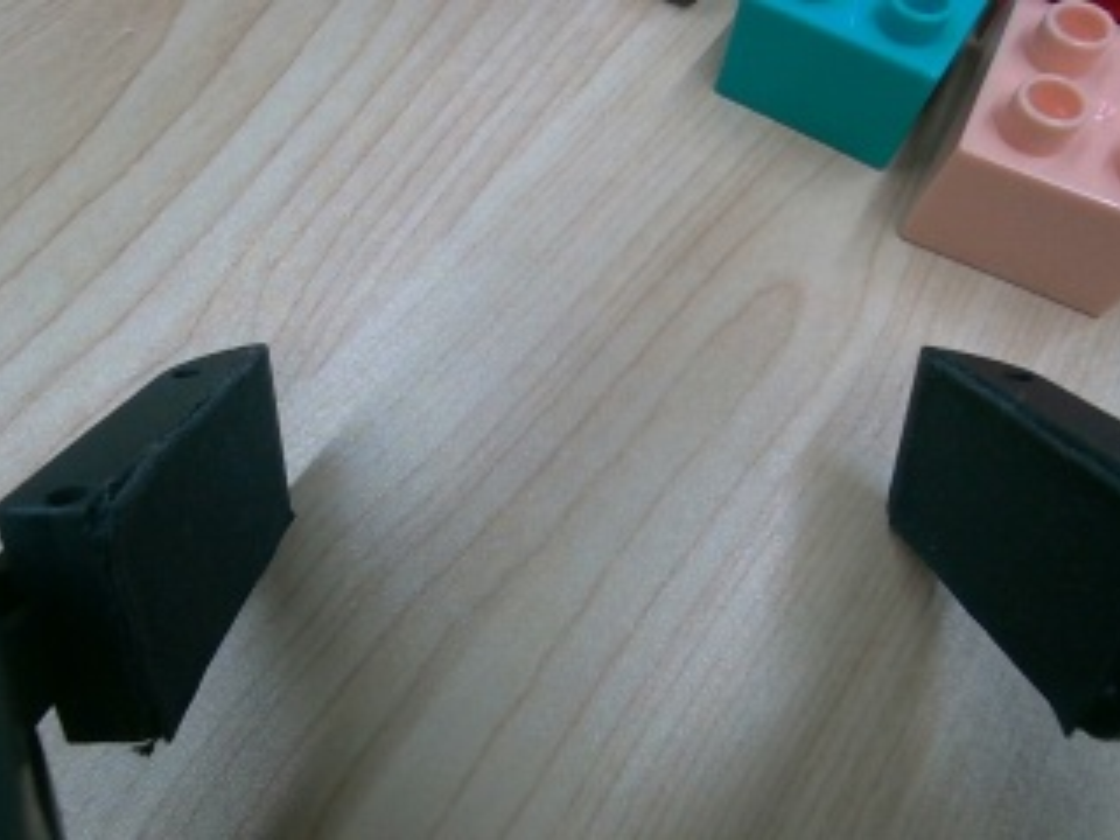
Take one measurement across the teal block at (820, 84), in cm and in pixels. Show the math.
Physical size ≈ 3.4 cm
Opposite edges: (715, 84), (936, 84)
Size in pixels = 936 - 715 = 221 px
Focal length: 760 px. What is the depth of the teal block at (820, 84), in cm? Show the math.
Distance from the camera = focal length × physical size / size in pixels = 760 × 3.4 / 221 = 11.7 cm
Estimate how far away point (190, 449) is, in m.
0.07
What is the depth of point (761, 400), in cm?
10.9
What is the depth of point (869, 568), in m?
0.10
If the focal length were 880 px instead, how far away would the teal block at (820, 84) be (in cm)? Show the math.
Distance from the camera = focal length × physical size / size in pixels = 880 × 3.4 / 221 = 13.5 cm
